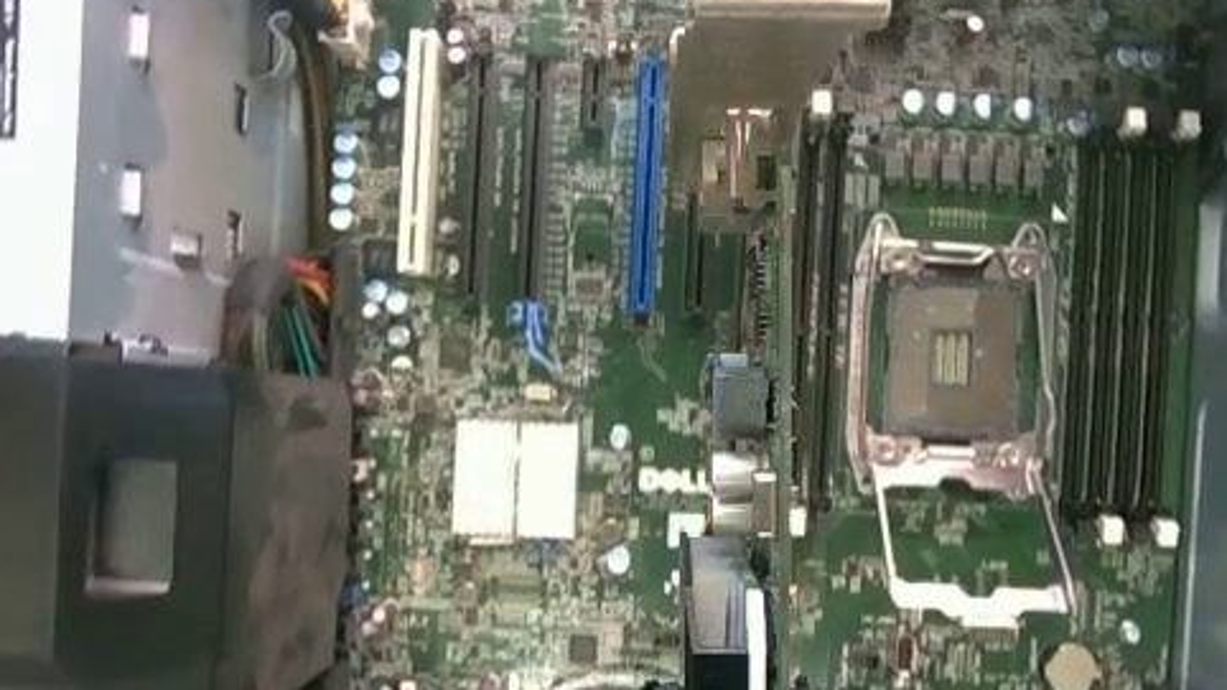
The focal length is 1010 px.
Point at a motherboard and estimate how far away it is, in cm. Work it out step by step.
Pixel: (563, 345)
Edge pixels: (338, 284), (1187, 319)
Apparent size = √((1187 − 338)² + (319 − 284)²) = 850 px
Physical size ≈ 31.2 cm
Depth = focal length × physical size ÷ apparent size = 1010 × 31.2 ÷ 850 = 37.1 cm
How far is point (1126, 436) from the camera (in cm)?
37.1
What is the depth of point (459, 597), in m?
0.367
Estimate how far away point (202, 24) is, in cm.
27.8
